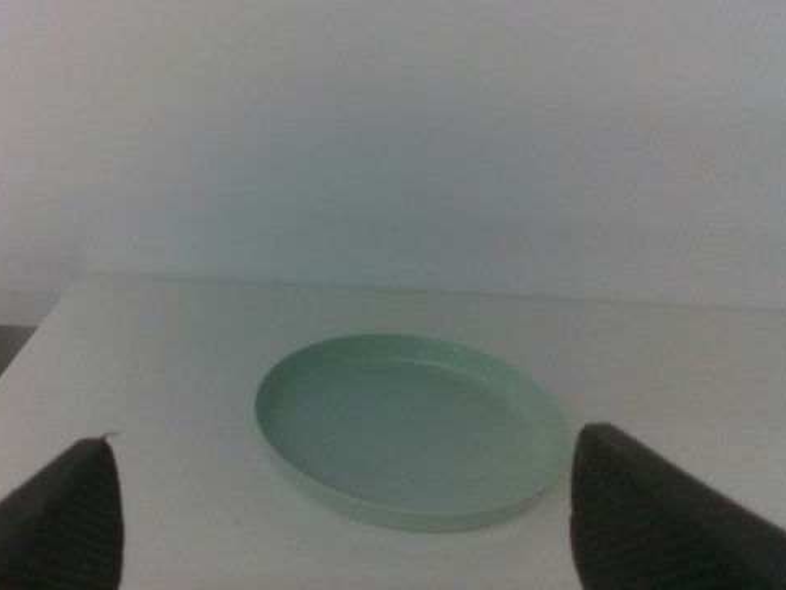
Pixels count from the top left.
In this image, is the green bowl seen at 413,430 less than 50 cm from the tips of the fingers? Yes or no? yes
